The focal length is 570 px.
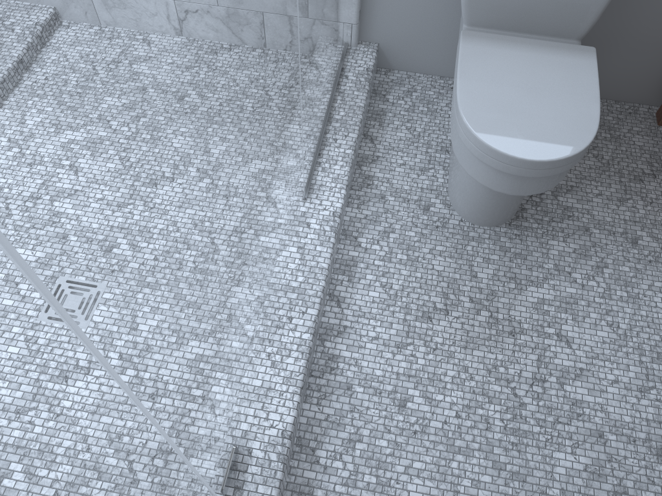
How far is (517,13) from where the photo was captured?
159cm

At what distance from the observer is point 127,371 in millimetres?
1811

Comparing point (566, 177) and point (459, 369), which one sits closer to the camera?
point (459, 369)

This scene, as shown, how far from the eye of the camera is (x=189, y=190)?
1942 mm

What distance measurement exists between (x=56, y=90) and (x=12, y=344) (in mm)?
1075

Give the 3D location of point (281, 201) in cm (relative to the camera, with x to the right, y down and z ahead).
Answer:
(-18, -16, 203)

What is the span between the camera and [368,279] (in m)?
1.65

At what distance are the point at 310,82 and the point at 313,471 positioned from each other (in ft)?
5.32

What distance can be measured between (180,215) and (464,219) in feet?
3.04

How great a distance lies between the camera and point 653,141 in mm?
1966

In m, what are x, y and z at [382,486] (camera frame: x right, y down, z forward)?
(0.12, 0.56, 1.35)

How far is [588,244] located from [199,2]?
67.2 inches

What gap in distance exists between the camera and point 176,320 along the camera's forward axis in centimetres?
175

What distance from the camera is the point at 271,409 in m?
1.33

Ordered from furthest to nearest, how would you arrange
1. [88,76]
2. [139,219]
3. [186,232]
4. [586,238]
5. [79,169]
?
[88,76]
[79,169]
[139,219]
[186,232]
[586,238]

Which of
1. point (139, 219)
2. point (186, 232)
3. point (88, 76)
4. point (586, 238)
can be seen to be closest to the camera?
point (586, 238)

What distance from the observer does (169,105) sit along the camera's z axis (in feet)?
7.15

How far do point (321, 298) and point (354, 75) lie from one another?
0.87m

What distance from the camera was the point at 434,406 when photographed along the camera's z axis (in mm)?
1451

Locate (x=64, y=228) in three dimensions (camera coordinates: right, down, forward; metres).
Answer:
(-1.01, -0.07, 2.16)

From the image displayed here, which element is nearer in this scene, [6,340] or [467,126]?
[467,126]

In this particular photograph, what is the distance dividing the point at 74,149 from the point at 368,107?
1.18 metres
